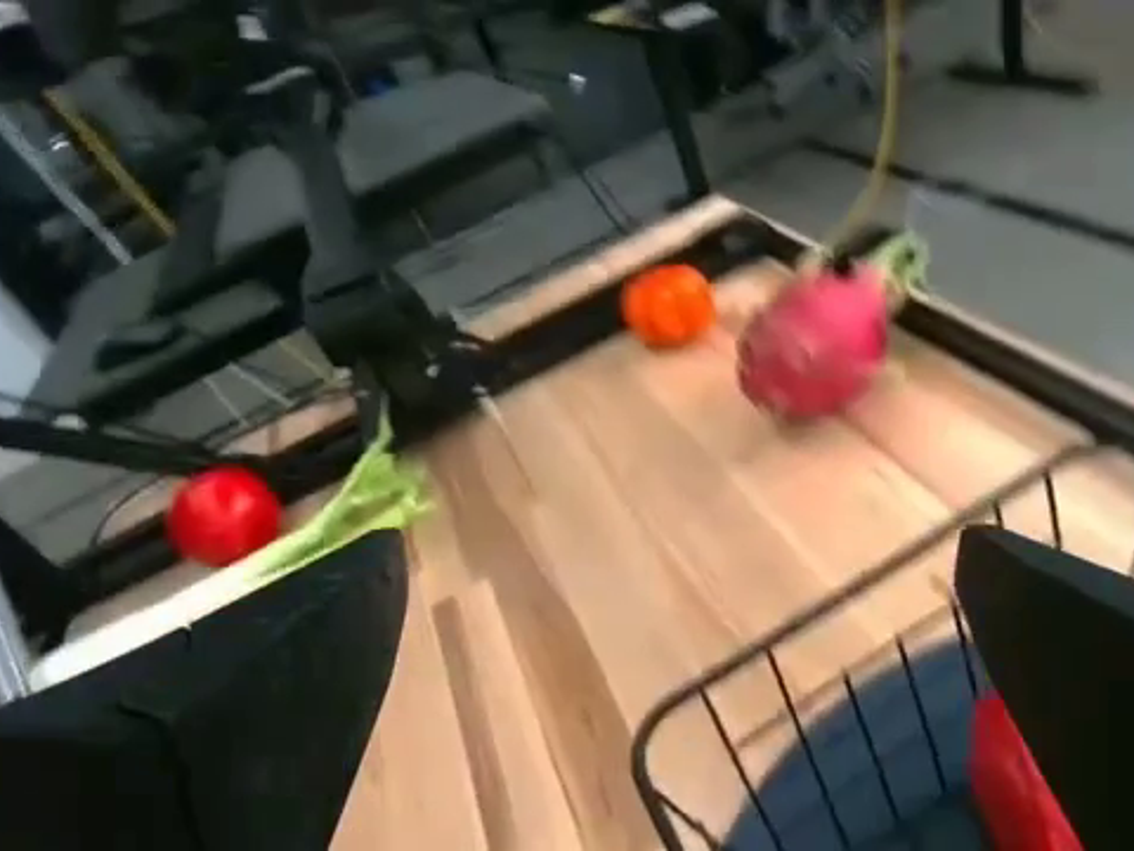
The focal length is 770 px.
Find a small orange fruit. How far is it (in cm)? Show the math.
Position in the image: (667, 294)
Edge pixels: (622, 306), (714, 306)
Span in pixels = 714 − 622 = 92 px
Physical span ≈ 8.1 cm
Distance from the camera = focal length × physical span ÷ span in pixels = 770 × 8.1 ÷ 92 = 67.8 cm
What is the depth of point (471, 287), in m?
3.143
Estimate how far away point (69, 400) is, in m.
0.912
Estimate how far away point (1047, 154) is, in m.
2.501
